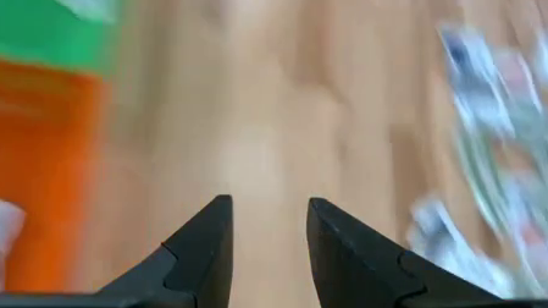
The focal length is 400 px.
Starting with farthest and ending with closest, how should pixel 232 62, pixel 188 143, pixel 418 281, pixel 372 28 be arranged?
pixel 372 28
pixel 232 62
pixel 188 143
pixel 418 281

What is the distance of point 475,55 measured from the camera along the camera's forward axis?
1.201ft

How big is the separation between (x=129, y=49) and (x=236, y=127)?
3.76 inches

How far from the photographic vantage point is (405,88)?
33.4 cm

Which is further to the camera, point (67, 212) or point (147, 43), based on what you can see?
point (147, 43)

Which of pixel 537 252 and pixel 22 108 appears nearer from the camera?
pixel 22 108

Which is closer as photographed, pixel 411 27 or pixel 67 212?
pixel 67 212

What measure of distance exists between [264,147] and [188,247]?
0.21 m

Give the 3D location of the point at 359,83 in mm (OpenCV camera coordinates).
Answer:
(67, -56, 322)

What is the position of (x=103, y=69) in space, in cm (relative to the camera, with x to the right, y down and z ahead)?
(-12.0, -5.9, 26.6)

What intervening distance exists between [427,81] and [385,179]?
102 mm

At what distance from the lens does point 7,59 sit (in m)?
0.19

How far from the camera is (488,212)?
314mm

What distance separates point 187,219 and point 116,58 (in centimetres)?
12.5

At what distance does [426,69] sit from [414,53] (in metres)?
0.02

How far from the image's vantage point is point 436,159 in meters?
0.32

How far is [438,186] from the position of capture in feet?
1.02

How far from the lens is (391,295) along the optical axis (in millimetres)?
64

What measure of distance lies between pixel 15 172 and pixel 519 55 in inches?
16.70

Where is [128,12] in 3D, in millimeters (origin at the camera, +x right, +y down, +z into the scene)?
(-109, -105, 286)

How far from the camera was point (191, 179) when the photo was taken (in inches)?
10.20

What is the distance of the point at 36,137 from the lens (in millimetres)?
234

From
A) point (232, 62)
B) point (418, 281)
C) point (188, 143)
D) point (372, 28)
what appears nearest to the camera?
point (418, 281)
